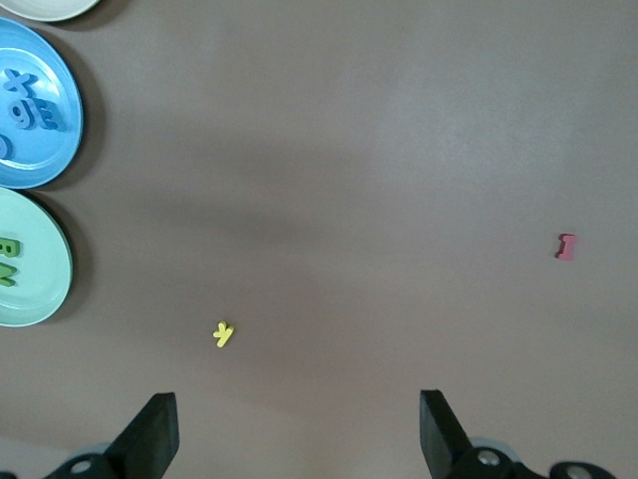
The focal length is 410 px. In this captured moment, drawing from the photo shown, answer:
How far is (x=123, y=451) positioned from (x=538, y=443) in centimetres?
63.1

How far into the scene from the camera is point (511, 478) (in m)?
0.096

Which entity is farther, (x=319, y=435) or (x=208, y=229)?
(x=319, y=435)

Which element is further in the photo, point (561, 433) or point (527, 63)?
point (561, 433)

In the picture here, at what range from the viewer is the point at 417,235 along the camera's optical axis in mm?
519

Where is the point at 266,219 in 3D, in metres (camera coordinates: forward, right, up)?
(0.533, -0.068, 0.026)

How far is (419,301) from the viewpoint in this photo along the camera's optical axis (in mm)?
540

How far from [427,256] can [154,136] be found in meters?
0.377

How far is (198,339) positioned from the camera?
1.918 ft

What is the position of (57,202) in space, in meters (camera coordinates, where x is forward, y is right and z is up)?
(0.556, -0.351, 0.050)

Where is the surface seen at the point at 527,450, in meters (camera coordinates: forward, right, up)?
(0.576, 0.299, -0.303)

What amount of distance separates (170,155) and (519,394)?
0.564 m

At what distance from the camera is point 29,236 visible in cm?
56.4

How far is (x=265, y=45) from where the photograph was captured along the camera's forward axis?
483 mm

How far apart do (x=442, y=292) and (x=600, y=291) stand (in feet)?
0.650

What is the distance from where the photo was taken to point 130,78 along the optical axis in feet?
1.666

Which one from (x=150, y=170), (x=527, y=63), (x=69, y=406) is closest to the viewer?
(x=527, y=63)

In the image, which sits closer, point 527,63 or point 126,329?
point 527,63

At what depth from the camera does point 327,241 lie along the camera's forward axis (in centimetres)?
53.2

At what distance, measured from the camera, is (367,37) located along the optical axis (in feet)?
1.544

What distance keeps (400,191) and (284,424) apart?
0.377 meters

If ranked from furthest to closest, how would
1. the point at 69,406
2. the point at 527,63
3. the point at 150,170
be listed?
the point at 69,406
the point at 150,170
the point at 527,63

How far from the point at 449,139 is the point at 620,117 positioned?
19.2cm
